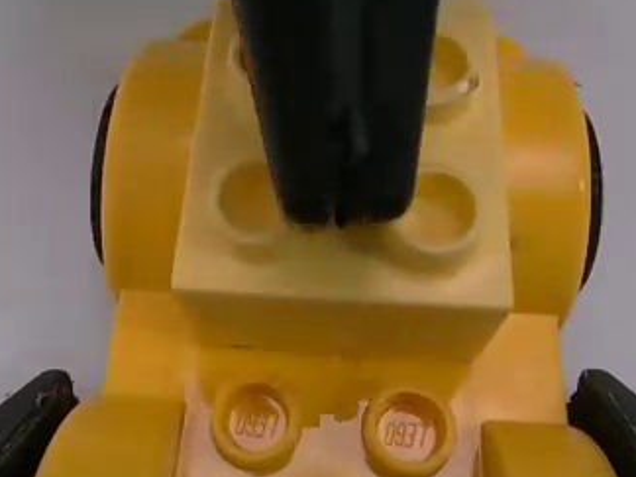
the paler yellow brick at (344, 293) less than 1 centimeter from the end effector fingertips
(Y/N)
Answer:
N
